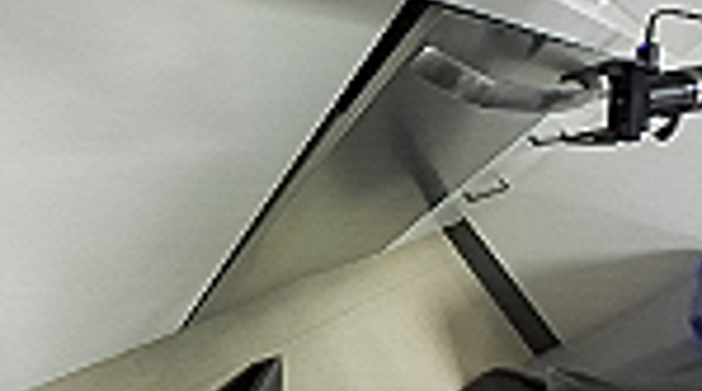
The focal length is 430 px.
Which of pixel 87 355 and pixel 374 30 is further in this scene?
pixel 87 355

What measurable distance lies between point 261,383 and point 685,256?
1.468 metres

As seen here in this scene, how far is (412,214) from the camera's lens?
41.72 inches

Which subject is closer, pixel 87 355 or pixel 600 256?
pixel 87 355

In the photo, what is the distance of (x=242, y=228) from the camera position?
60.5cm

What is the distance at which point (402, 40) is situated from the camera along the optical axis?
389 mm

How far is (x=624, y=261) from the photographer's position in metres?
1.304

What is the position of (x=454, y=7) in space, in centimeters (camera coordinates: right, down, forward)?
(8.9, -16.3, 37.2)

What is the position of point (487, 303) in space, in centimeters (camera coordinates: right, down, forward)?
(48.9, 39.0, 155.2)

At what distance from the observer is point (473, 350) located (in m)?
1.363

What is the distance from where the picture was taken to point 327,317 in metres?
1.142

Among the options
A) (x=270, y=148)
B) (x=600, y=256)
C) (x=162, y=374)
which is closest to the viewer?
(x=270, y=148)

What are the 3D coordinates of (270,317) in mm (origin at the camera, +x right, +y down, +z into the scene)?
(-198, 303, 1053)

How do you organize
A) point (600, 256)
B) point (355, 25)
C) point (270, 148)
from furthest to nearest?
point (600, 256), point (270, 148), point (355, 25)

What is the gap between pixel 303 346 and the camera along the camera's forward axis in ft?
3.465

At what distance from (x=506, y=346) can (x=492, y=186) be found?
0.562m

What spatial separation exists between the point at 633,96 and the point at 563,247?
925 millimetres

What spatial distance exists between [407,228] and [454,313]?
0.420 metres

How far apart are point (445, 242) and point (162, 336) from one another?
1114mm

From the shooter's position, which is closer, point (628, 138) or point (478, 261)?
point (628, 138)

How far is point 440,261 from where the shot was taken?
1.555 m

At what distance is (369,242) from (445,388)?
49.5cm

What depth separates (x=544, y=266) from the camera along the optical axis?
145.8 centimetres
